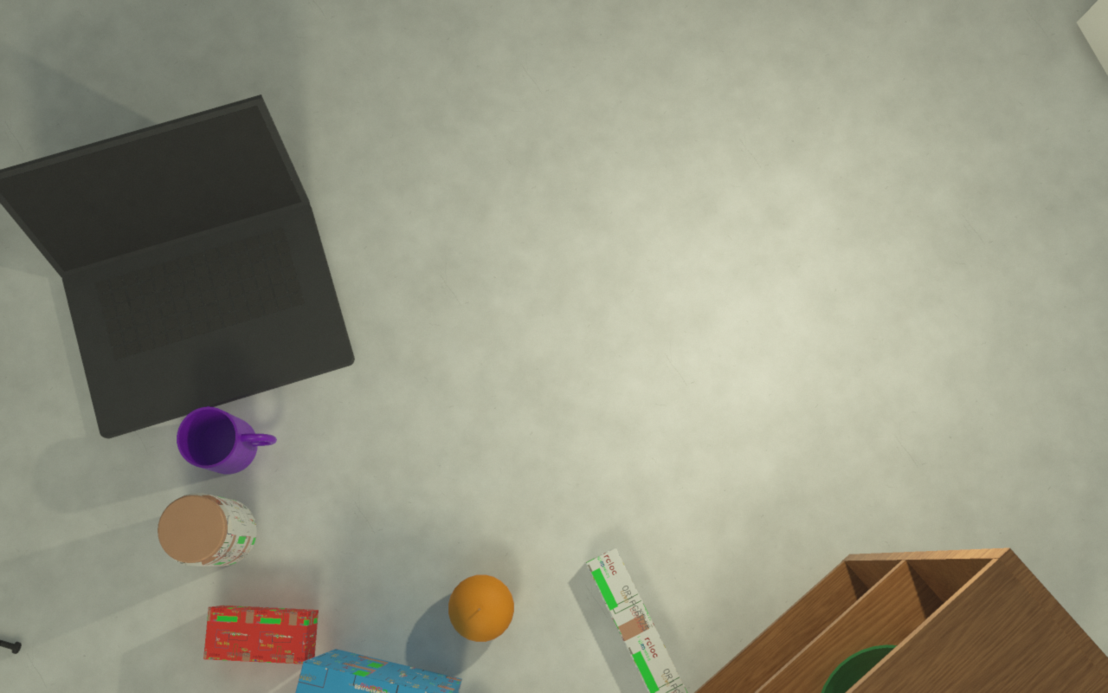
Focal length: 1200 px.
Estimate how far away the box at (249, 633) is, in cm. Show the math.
Physical size ≈ 13.5 cm
Edge pixels: (206, 631), (316, 637)
Size in pixels = sqrt((316 - 206)^2 + (637 - 631)^2) = 110 px
Depth = focal length * physical size / size in pixels = 1200 * 13.5 / 110 = 147.3 cm
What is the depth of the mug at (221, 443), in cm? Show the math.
Physical size ≈ 10.3 cm
Edge pixels: (180, 423), (252, 459)
Size in pixels = sqrt((252 - 180)^2 + (459 - 423)^2) = 80 px
Depth = focal length * physical size / size in pixels = 1200 * 10.3 / 80 = 154.5 cm
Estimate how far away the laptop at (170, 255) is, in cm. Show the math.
Physical size ≈ 37.6 cm
Edge pixels: (133, 130), (216, 406)
Size in pixels = sqrt((216 - 133)^2 + (406 - 130)^2) = 288 px
Depth = focal length * physical size / size in pixels = 1200 * 37.6 / 288 = 156.7 cm
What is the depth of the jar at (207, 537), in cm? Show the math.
Physical size ≈ 8.4 cm
Edge pixels: (207, 494), (207, 565)
Size in pixels = 565 - 494 = 71 px
Depth = focal length * physical size / size in pixels = 1200 * 8.4 / 71 = 142.0 cm
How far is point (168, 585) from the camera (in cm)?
157.6
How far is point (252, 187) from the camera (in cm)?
159.7
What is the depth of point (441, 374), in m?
1.628
